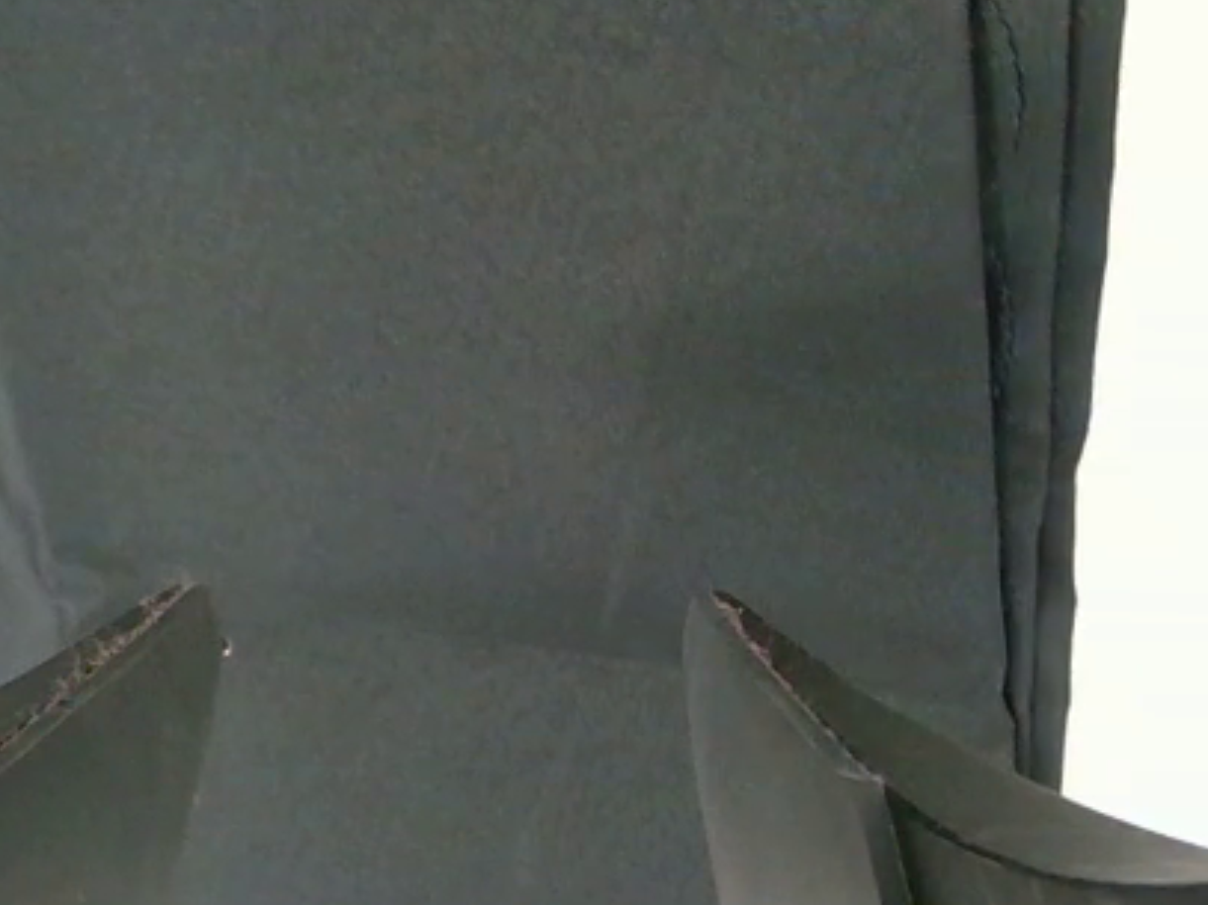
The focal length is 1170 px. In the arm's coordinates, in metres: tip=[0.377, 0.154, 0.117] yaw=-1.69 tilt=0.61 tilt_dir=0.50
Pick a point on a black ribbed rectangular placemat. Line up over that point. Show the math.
Black ribbed rectangular placemat: pixel (408, 209)
Where the gripper would land: (648, 397)
Gap right in the image: about -0.051 m
Gap up in the image: about 0.033 m
Image right, in the arm's axes = (cos(yaw), sin(yaw)) = (cos(-1.69), sin(-1.69)) = (-0.119, -0.993)
Image up, in the arm's axes = (-sin(yaw), cos(yaw)) = (0.993, -0.119)
Move = gap right * image right + gap up * image up = -0.051 * (-0.119, -0.993) + 0.033 * (0.993, -0.119) = (0.039, 0.047) m
Goal = tip + move = (0.377, 0.154) + (0.039, 0.047) = (0.416, 0.201) m
Distance to move = sqrt(0.039^2 + 0.047^2) = 0.061 m
Lined up before the move (within 0.02 m)? 0.061 >= 0.02, so no
